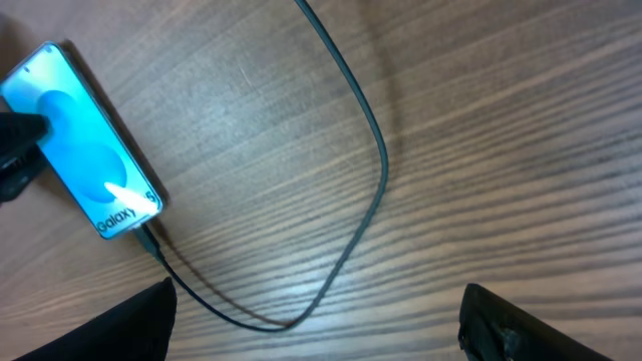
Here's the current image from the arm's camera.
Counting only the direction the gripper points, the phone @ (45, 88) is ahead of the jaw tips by 0.179 meters.
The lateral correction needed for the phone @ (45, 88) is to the left.
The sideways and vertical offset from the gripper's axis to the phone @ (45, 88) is 0.209 meters left and 0.032 meters up.
